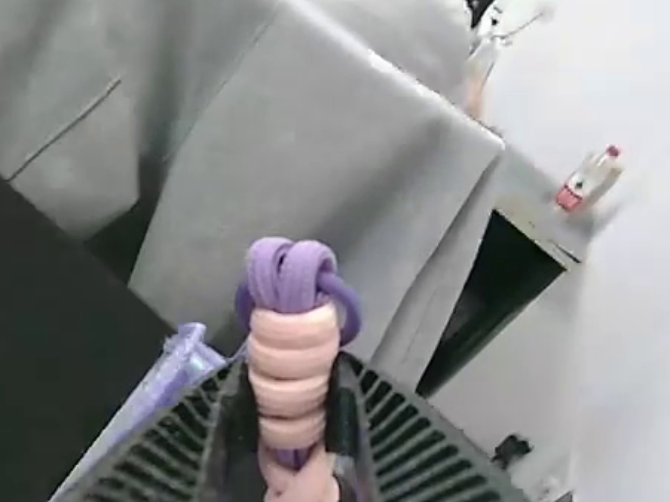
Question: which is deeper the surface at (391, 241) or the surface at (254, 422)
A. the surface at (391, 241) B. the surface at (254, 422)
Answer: A

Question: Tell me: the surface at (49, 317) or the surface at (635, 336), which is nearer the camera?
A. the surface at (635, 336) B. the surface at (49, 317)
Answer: B

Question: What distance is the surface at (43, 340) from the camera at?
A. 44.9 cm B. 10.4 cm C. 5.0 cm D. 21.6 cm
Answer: A

